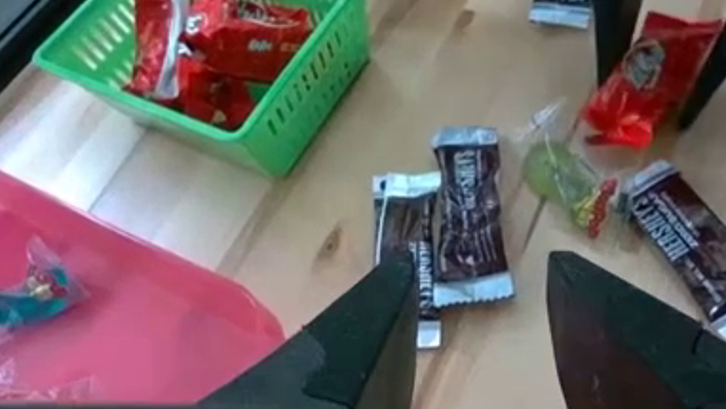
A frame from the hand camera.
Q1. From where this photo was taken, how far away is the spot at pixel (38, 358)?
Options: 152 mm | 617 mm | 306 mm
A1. 306 mm

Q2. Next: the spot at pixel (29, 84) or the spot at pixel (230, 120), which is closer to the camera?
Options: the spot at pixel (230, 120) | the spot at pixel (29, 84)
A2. the spot at pixel (230, 120)

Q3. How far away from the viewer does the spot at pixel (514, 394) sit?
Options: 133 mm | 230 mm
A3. 230 mm

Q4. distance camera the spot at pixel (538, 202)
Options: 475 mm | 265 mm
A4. 265 mm

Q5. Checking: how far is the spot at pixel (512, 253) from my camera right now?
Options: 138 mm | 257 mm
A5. 257 mm

